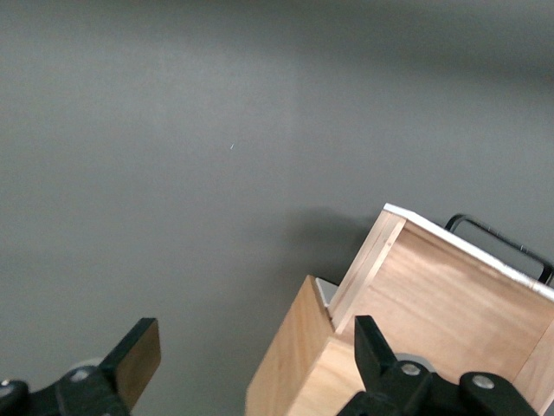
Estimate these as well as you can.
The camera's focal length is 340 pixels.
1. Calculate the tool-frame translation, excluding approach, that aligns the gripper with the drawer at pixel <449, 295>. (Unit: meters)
right: 0.254 meters and down: 0.085 meters
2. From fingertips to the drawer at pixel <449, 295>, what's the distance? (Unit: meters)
0.408 meters
